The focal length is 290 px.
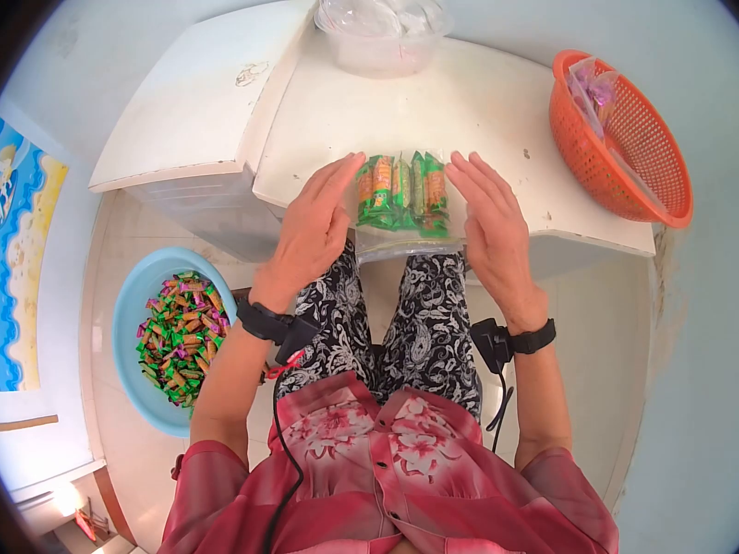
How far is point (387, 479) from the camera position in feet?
0.748

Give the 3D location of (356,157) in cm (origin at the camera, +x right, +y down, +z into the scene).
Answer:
(-1.6, -13.0, 29.2)

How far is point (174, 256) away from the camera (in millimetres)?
574

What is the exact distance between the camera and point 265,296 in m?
0.302

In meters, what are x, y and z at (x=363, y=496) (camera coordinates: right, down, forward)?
(-0.011, 0.198, 0.202)

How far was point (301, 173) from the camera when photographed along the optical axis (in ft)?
1.193

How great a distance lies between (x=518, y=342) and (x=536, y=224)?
7.30 inches

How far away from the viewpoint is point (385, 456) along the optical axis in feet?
0.901

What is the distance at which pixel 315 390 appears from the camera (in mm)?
438

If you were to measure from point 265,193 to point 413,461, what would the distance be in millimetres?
389

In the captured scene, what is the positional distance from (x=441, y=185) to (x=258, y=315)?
0.853 ft

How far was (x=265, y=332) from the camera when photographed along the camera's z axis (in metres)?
0.303

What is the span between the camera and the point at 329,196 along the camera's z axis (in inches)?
11.15

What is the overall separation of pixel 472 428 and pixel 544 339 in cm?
25.1

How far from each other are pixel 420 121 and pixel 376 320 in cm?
74.1

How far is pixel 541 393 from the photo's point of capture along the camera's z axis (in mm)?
279

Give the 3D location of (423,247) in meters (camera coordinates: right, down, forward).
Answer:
(0.058, -0.032, 0.302)
